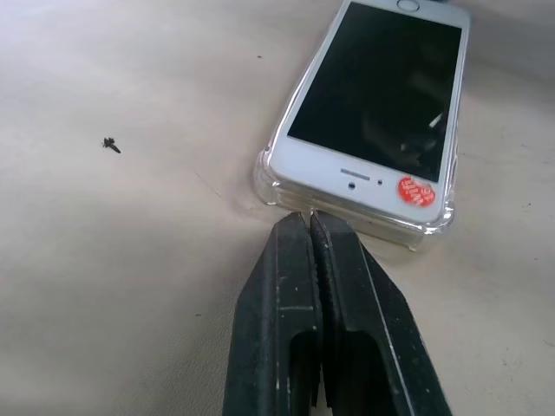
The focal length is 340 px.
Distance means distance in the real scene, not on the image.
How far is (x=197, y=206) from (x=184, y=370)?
47mm

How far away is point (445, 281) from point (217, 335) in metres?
0.068

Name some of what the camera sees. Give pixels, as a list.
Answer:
- clear plastic phone case (424,231)

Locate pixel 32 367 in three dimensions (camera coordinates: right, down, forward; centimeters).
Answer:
(-6.1, 3.9, 8.4)

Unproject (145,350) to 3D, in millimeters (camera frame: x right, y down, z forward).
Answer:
(-33, 36, 85)

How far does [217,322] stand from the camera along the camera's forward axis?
0.090 meters

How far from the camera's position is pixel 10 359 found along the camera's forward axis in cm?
8.5

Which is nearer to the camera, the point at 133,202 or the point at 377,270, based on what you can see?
the point at 377,270

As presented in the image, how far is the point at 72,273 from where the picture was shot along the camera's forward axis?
95 millimetres

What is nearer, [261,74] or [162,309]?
[162,309]

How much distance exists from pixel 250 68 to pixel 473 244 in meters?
0.105

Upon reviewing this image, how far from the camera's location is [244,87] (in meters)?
0.133

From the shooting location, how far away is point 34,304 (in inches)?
3.57

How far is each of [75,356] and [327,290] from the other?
0.221ft

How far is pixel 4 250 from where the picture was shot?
0.097m

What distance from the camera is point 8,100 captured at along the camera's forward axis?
0.124m

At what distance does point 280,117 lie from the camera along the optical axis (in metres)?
0.115

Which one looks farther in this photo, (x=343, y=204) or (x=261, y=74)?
(x=261, y=74)
